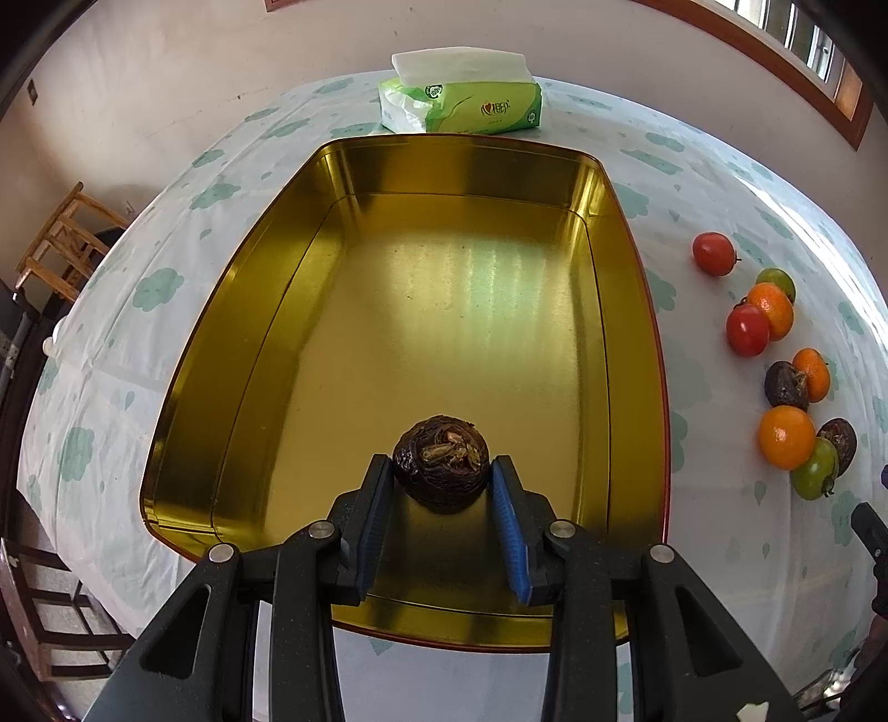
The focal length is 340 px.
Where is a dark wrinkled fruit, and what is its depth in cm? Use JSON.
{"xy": [442, 470], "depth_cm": 10.9}
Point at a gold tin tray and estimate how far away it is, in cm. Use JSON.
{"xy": [277, 312], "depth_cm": 17.3}
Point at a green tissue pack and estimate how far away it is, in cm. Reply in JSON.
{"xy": [460, 100], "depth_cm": 21.4}
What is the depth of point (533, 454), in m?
0.137
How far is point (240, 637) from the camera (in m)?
0.047
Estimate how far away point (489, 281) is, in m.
0.177
